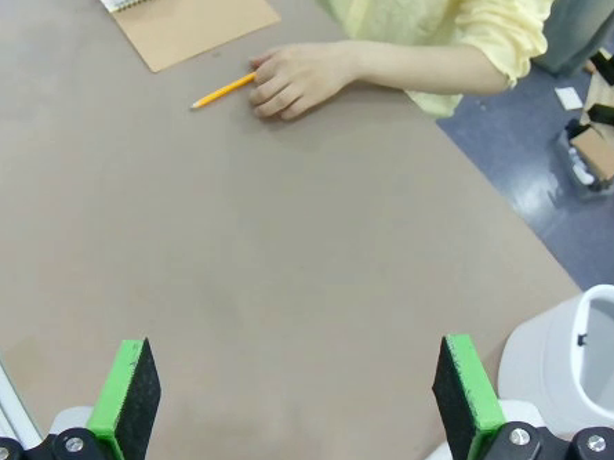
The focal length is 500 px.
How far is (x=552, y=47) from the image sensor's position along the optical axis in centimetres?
197.6

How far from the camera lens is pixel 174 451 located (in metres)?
0.431

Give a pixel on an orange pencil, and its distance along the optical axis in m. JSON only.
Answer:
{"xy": [224, 90], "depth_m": 0.600}

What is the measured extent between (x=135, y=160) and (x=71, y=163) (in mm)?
78

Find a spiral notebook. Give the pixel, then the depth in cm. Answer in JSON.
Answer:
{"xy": [195, 18], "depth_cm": 65.0}

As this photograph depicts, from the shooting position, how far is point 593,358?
0.504m

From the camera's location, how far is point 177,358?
1.535ft

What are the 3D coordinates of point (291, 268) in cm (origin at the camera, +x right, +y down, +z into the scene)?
(-1.6, 4.1, 52.8)

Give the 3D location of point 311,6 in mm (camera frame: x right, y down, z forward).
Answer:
(6, -335, 702)

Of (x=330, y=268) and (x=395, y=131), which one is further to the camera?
(x=395, y=131)

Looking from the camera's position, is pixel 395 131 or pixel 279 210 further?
pixel 395 131

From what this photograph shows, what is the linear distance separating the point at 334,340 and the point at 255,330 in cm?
8.1

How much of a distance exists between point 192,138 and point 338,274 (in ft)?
0.755

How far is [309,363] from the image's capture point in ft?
1.607

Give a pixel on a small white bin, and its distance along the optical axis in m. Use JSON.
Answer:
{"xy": [593, 369], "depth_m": 0.503}

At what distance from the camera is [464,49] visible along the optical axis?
0.619 m

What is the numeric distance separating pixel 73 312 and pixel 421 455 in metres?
0.379

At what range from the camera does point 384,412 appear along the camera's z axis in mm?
481

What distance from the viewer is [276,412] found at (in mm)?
464
